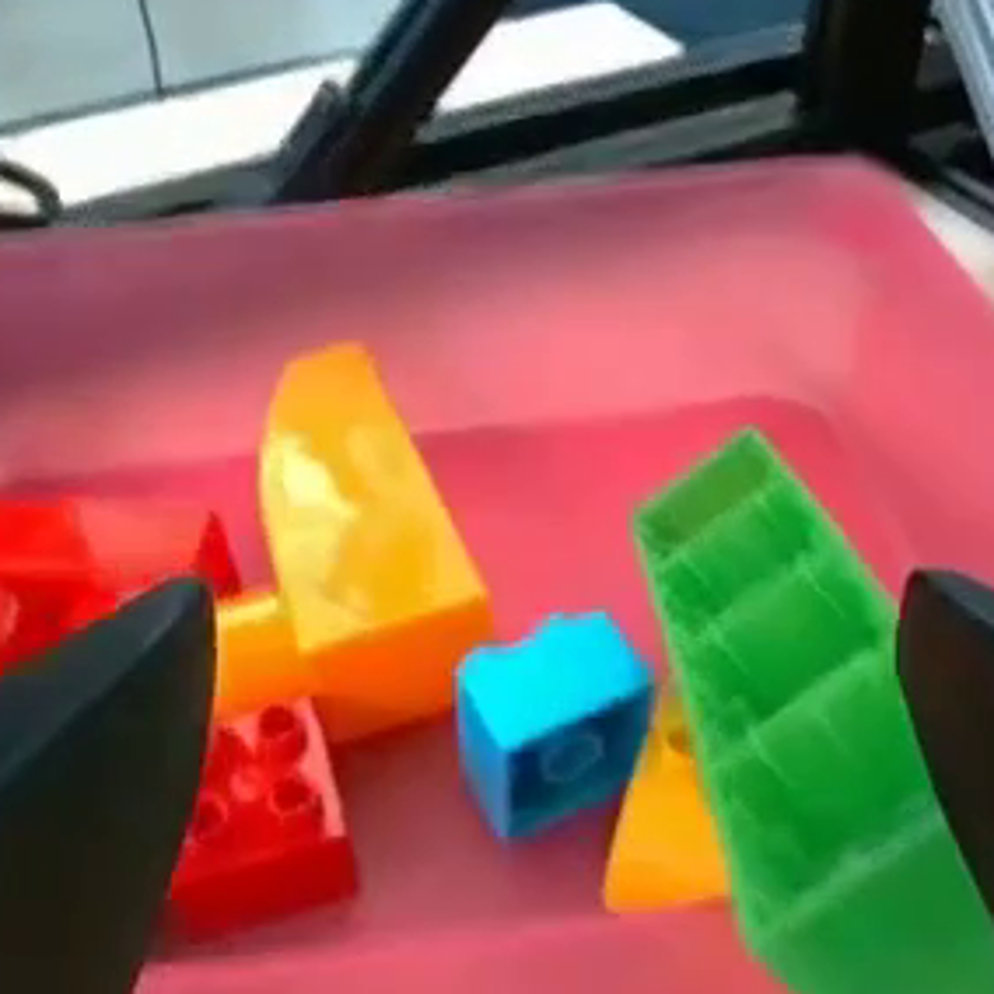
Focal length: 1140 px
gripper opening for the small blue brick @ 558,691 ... 1.5 in.
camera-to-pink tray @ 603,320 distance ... 11.9 in.
